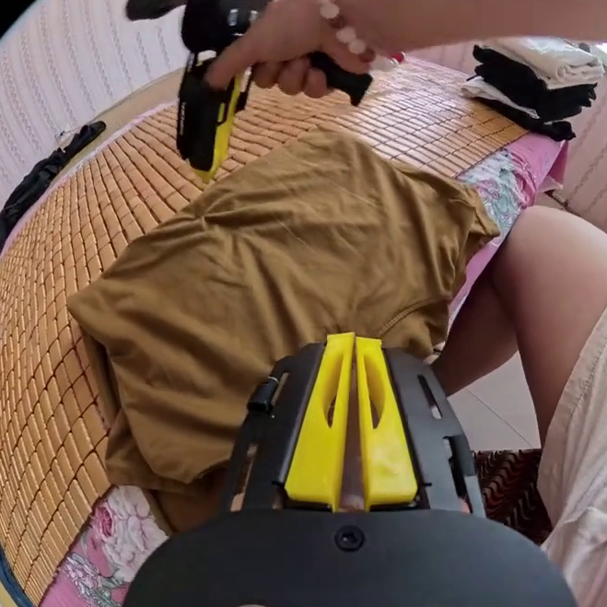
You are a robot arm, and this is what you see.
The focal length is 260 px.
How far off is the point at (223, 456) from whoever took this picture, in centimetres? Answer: Roughly 19 cm from the viewpoint.
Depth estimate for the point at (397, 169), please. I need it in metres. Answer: Approximately 0.35 m.
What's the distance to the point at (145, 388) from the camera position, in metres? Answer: Somewhere near 0.22 m.
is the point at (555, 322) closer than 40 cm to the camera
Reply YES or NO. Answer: YES
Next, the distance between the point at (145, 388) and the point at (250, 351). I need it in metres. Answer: Around 0.11 m, point to point.
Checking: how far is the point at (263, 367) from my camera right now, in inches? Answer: Roughly 10 in from the viewpoint.
